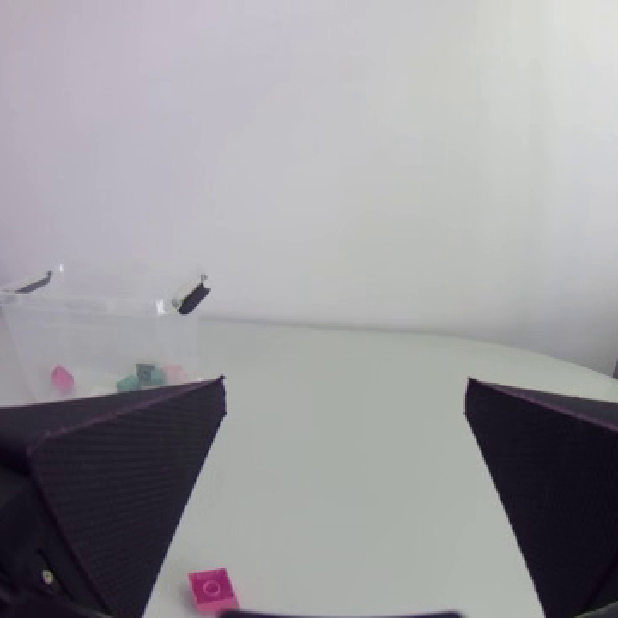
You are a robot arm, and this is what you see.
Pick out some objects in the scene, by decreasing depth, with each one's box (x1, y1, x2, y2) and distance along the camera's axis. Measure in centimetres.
- pink plastic block: [52, 366, 74, 395]; 41.4 cm
- pink plastic block: [187, 568, 239, 613]; 21.2 cm

